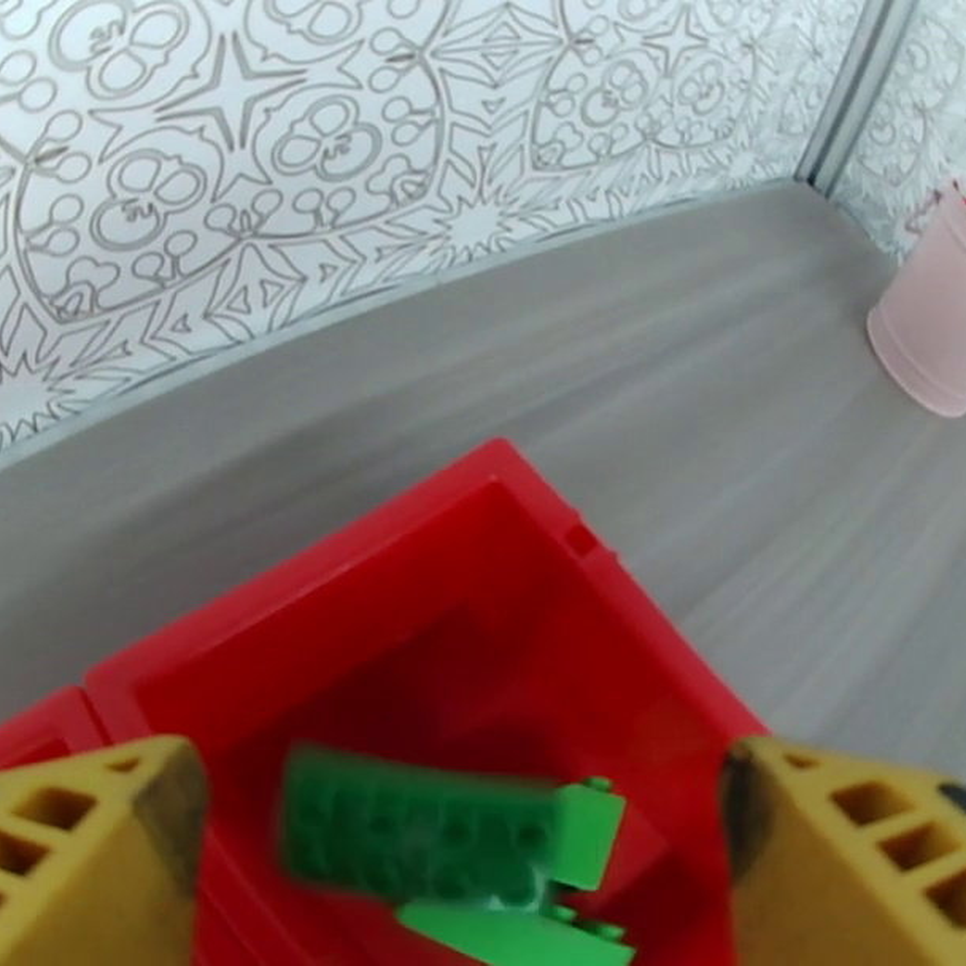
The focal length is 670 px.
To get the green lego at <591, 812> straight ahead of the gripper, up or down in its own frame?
down
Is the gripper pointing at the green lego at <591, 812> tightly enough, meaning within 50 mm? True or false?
false
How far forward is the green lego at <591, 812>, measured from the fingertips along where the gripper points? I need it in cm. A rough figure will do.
4
